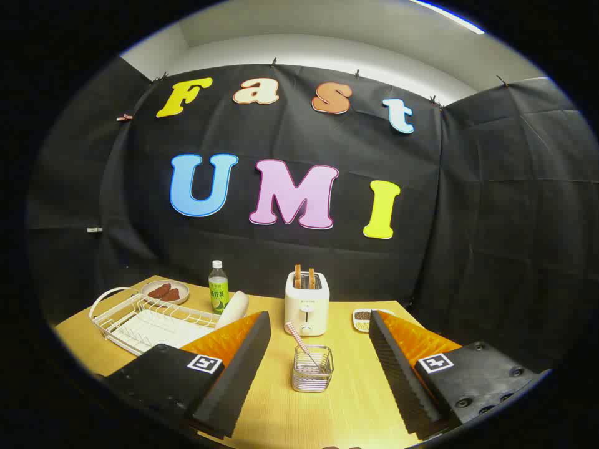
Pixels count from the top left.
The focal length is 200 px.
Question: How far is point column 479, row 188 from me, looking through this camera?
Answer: Approximately 70.1 centimetres.

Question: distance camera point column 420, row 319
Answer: Around 86.5 centimetres.

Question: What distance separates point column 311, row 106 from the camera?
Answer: About 83.5 centimetres from the camera.

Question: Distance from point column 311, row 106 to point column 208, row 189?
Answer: approx 64.7 centimetres

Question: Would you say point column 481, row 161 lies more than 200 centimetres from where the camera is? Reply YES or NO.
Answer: NO.

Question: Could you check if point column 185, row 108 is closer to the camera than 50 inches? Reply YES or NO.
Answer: YES.

